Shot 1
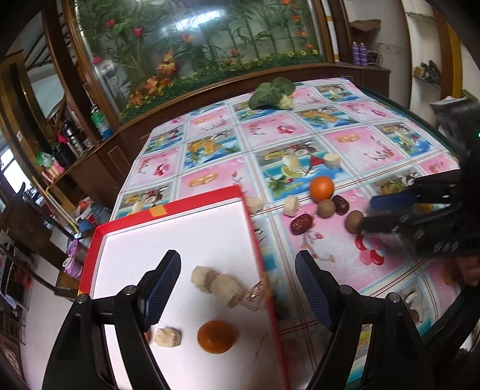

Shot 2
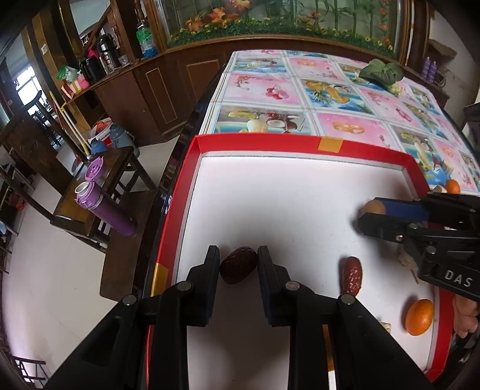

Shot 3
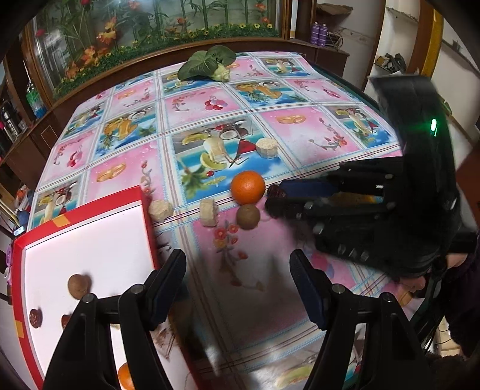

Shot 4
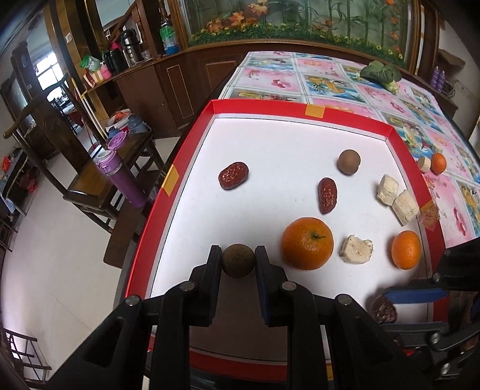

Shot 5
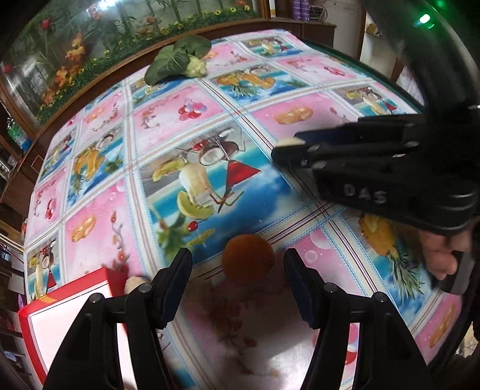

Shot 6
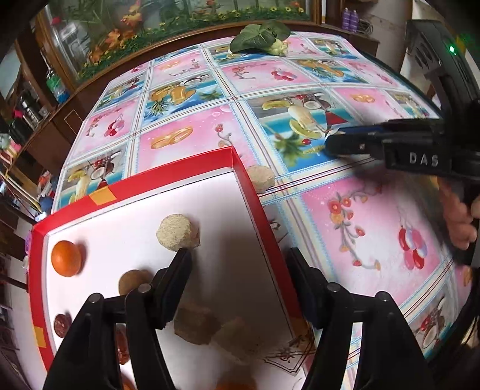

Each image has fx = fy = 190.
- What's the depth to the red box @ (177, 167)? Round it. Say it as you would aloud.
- Fourteen centimetres.
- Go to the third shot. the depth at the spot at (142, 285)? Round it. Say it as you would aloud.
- Seven centimetres.
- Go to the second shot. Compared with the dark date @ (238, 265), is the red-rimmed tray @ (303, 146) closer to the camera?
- No.
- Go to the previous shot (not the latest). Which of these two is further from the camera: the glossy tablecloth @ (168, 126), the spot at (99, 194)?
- The glossy tablecloth @ (168, 126).
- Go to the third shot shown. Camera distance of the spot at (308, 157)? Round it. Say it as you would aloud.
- Twenty-three centimetres.
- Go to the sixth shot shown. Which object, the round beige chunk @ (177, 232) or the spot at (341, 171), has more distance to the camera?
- The spot at (341, 171).
